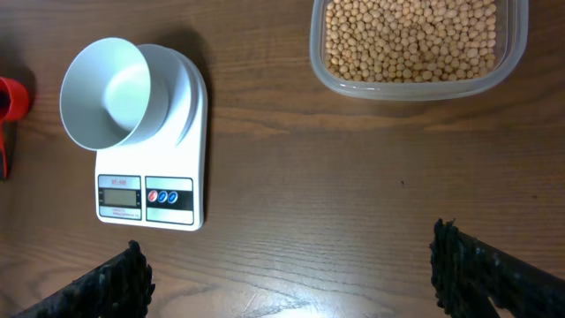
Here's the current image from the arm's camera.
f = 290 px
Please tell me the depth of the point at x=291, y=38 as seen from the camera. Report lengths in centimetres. I'd estimate 33.1 cm.
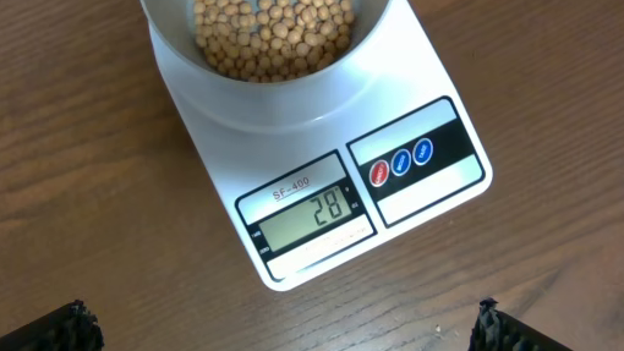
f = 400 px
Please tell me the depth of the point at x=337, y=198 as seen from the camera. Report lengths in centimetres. I'd estimate 23.4 cm.
